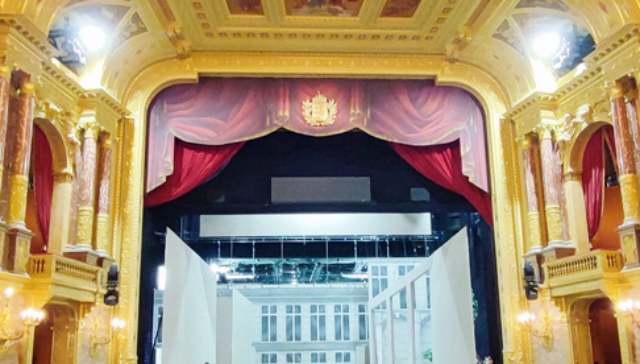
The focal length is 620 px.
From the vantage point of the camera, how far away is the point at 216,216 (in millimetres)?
20487

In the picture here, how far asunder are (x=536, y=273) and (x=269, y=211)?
8181 mm

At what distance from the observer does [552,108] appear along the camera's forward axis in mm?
17547

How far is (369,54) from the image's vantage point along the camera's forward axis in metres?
19.3

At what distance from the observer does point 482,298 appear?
18797mm

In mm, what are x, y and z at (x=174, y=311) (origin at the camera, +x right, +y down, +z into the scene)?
(-3913, 3512, 16347)

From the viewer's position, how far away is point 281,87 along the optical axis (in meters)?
19.2

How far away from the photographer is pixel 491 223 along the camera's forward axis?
1863 centimetres

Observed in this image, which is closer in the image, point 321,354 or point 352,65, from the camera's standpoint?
point 352,65

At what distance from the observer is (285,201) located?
1948 centimetres

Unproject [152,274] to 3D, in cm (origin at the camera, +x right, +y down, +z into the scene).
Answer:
(-515, 288, 1875)

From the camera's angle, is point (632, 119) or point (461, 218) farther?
point (461, 218)

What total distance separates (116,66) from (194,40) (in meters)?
2.39

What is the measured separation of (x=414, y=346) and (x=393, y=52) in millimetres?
10543

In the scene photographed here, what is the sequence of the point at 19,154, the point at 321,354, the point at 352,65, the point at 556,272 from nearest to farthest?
1. the point at 19,154
2. the point at 556,272
3. the point at 352,65
4. the point at 321,354

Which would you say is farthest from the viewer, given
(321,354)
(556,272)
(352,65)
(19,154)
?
(321,354)

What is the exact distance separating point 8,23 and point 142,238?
7.15 m

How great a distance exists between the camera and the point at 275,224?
66.3 ft

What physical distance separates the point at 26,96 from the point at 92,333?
5.86 metres

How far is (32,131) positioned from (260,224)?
26.5 feet

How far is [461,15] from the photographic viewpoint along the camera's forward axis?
17.5 meters

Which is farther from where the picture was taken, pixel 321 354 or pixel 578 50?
pixel 321 354

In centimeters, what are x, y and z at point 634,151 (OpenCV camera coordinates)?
(740, -70, 1455)
